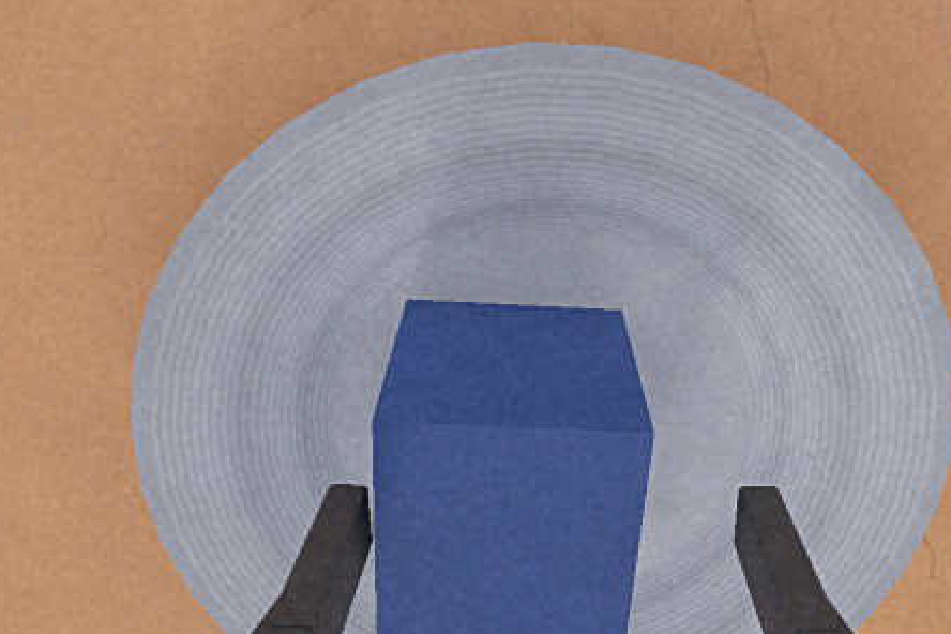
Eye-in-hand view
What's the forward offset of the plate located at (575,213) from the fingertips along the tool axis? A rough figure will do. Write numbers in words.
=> Thirty millimetres.
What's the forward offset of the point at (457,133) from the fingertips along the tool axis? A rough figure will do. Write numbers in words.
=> Twenty millimetres.
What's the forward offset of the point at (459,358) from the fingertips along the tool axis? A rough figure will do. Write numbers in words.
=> Nine millimetres.
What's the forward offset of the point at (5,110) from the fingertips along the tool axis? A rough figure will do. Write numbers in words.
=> Thirty-one millimetres.
